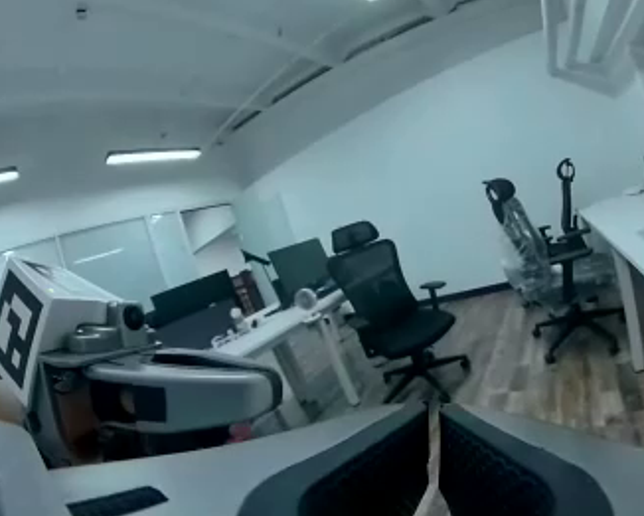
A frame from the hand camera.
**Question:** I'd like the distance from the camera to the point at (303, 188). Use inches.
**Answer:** 168.8 in

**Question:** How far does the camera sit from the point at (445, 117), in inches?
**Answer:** 111.0 in

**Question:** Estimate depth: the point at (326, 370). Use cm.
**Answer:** 289.5 cm

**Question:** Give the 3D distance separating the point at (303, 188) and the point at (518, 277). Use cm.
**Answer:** 332.2 cm

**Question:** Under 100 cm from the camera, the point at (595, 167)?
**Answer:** No

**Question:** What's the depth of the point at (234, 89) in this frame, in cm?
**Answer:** 396.3 cm

